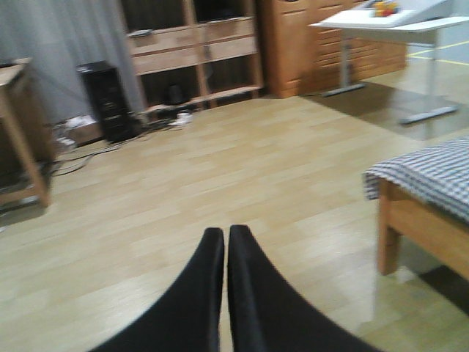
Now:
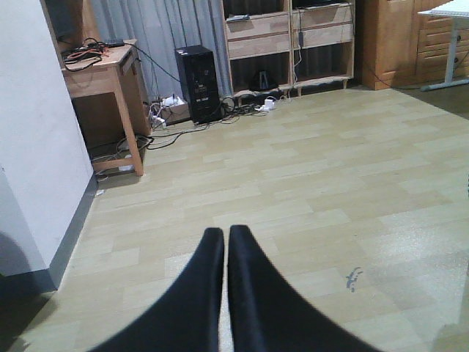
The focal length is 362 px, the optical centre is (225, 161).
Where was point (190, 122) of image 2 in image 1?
[102, 142]
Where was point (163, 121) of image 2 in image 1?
[70, 143]
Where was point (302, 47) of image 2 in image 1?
[210, 60]
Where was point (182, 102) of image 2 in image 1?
[90, 121]
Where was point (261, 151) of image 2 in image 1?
[177, 167]
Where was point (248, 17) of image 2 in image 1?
[152, 31]
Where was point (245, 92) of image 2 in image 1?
[158, 107]
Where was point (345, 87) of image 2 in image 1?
[255, 97]
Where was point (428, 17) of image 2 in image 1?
[319, 28]
